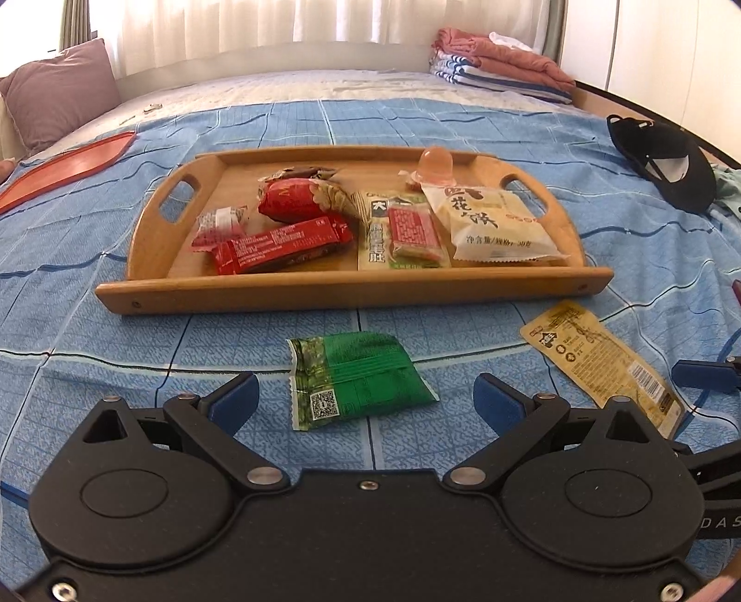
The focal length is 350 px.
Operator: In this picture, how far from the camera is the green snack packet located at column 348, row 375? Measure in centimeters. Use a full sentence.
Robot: From the lens, the green snack packet located at column 348, row 375 is about 15.6 centimeters away.
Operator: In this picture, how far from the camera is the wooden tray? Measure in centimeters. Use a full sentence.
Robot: From the lens, the wooden tray is about 21.7 centimeters away.
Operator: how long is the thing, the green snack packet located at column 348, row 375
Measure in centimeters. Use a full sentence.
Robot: Tip to tip, the green snack packet located at column 348, row 375 measures about 6.0 centimeters.
